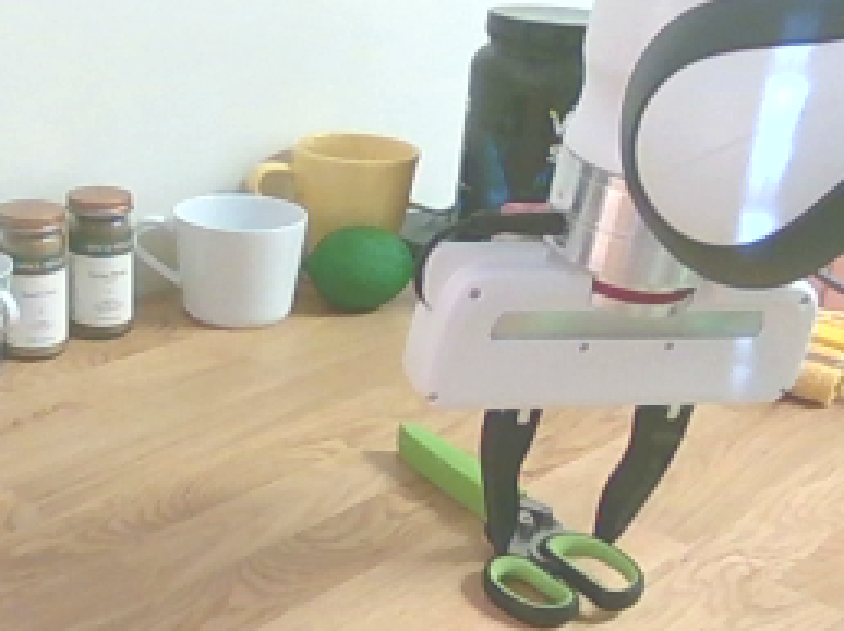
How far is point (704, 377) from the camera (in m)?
0.63
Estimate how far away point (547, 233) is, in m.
0.58
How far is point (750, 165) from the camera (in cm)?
41.1
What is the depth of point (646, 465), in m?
0.66
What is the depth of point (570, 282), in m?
0.58
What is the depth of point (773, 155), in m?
0.41
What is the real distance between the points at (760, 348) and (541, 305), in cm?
12.2
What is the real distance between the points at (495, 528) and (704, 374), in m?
0.13
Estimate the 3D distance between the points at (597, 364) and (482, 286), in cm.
7.9
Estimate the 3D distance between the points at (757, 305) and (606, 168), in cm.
12.0
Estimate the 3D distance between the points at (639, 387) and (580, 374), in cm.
3.4
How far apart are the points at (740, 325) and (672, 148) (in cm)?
21.7
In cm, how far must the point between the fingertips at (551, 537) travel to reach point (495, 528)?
4.4
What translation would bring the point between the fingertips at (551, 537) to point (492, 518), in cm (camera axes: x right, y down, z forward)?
-3.8, -1.3, -2.8
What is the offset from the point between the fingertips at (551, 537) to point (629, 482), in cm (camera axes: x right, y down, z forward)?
3.7, -3.2, -2.0
